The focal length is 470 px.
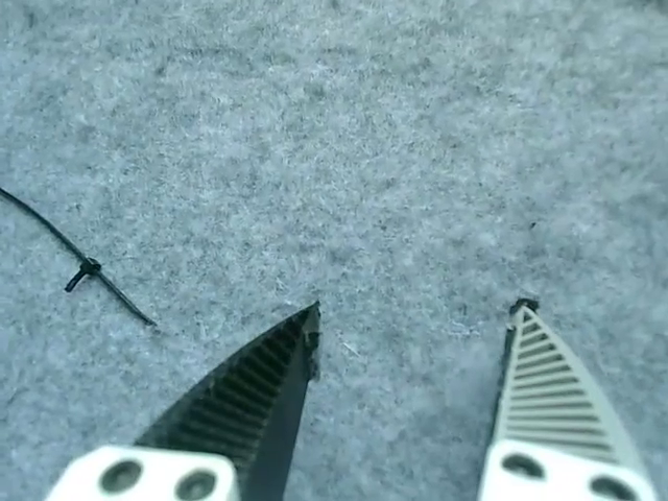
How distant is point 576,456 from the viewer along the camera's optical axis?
0.078m

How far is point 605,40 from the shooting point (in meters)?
0.144

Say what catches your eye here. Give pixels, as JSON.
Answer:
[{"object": "black cable tie", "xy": [85, 270]}]

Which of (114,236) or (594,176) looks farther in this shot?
(114,236)

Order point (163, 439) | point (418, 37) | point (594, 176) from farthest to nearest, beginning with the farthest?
point (418, 37)
point (594, 176)
point (163, 439)

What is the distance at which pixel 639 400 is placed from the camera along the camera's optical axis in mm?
125

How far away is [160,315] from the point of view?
0.159m

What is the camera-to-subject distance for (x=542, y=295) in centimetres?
13.4

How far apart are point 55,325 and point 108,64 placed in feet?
0.329

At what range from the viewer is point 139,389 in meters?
0.155

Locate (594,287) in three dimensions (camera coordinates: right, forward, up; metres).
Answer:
(0.073, 0.132, -0.011)

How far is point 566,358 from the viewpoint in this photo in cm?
10.1

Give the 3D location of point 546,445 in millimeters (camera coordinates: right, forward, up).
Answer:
(37, 81, -34)

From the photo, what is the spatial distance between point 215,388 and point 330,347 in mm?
52

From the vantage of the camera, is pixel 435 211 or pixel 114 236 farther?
pixel 114 236

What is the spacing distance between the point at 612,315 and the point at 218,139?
0.135 meters

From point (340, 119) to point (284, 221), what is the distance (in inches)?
1.54

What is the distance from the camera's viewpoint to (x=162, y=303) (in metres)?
0.159
